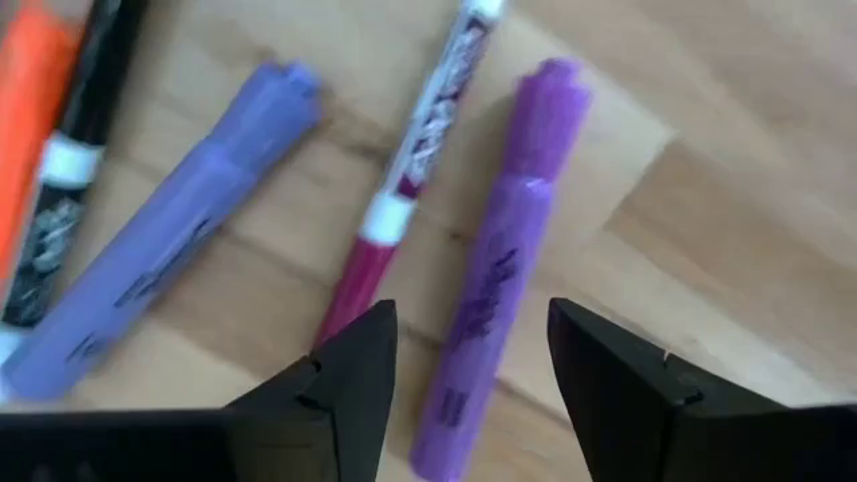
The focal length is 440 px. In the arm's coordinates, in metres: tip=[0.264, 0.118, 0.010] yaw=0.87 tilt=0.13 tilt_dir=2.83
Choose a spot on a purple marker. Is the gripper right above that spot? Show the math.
Purple marker: pixel (498, 308)
Going straight down, the gripper lands at: (472, 309)
Gap right in the picture ≈ 0.007 m
Gap up in the picture ≈ 0.001 m
Picture right, in the arm's axes = (cos(yaw), sin(yaw)) = (cos(0.87), sin(0.87)) = (0.645, 0.764)
Picture up, in the arm's axes = (-sin(yaw), cos(yaw)) = (-0.764, 0.645)
Move = gap right × picture right + gap up × picture up = 0.007 × (0.645, 0.764) + 0.001 × (-0.764, 0.645) = (0.004, 0.006) m
New position = tip + move = (0.264, 0.118) + (0.004, 0.006) = (0.268, 0.124) m
Length of the move = √(0.004² + 0.006²) = 0.007 m
Lined up (within 0.02 m)? 0.007 < 0.02, so yes
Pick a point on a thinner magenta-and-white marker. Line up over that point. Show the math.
Thinner magenta-and-white marker: pixel (409, 189)
Going straight down, the gripper lands at: (472, 309)
Gap right in the picture ≈ -0.017 m
Gap up in the picture ≈ 0.031 m
Picture right, in the arm's axes = (cos(yaw), sin(yaw)) = (cos(0.87), sin(0.87)) = (0.645, 0.764)
Picture up, in the arm's axes = (-sin(yaw), cos(yaw)) = (-0.764, 0.645)
Move = gap right × picture right + gap up × picture up = -0.017 × (0.645, 0.764) + 0.031 × (-0.764, 0.645) = (-0.035, 0.007) m
New position = tip + move = (0.264, 0.118) + (-0.035, 0.007) = (0.229, 0.125) m
Length of the move = √((-0.035)² + 0.007²) = 0.036 m
Already lined up (within 0.02 m)? 0.036 ≥ 0.02, so no
